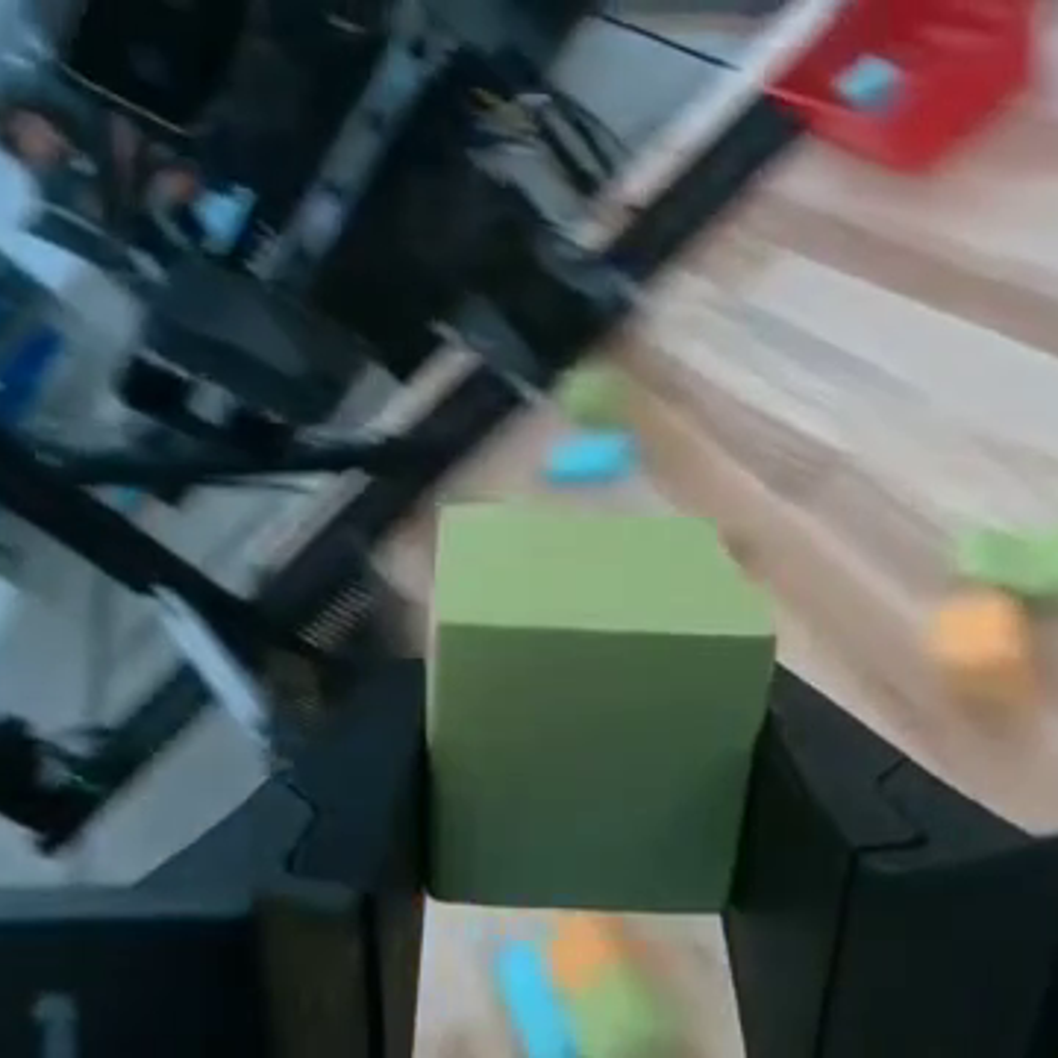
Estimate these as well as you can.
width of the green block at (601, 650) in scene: 3 centimeters
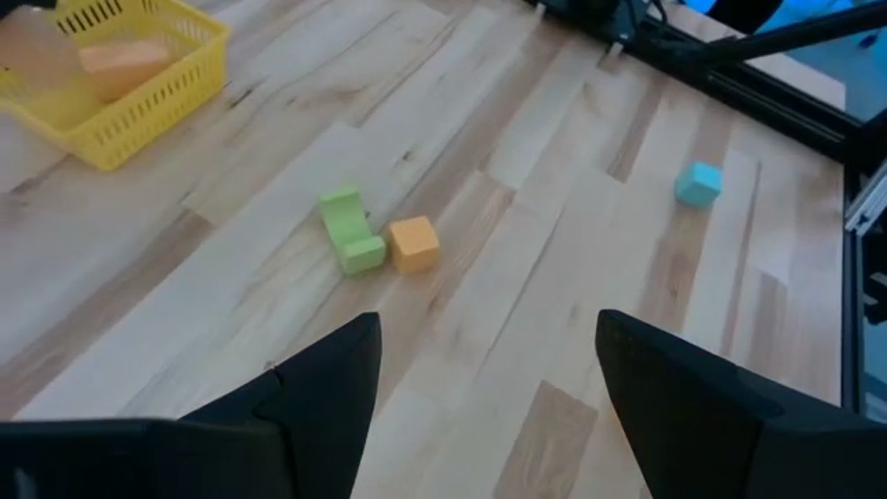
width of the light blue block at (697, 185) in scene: 4 centimeters
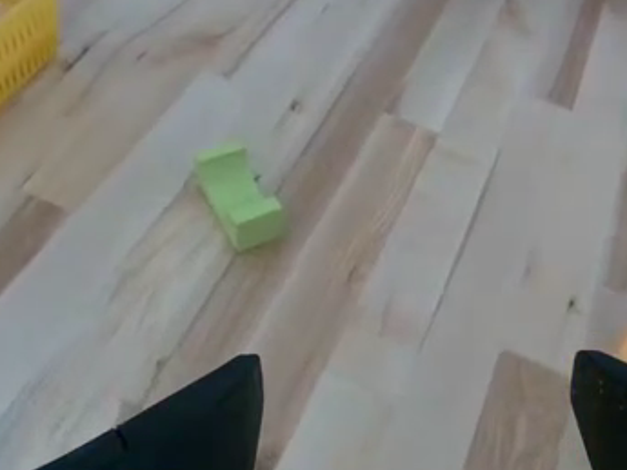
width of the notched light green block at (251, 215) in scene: 3 centimeters
